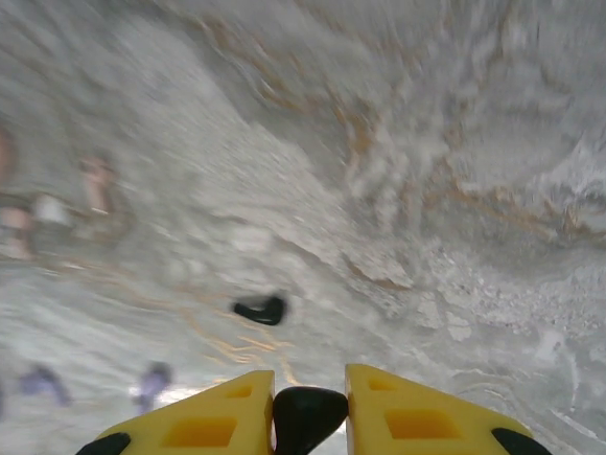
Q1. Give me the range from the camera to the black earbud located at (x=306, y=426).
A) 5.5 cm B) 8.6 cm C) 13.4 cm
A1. B

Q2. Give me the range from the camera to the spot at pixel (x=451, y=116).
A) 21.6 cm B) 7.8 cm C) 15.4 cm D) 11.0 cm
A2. A

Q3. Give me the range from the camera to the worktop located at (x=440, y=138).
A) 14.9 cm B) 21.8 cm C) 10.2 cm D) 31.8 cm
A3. B

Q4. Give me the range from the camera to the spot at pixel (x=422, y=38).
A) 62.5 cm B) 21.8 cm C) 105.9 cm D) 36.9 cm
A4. B

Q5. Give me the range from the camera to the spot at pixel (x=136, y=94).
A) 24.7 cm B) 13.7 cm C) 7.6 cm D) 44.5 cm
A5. A

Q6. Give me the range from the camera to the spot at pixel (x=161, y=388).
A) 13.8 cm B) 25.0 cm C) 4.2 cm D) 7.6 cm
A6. B

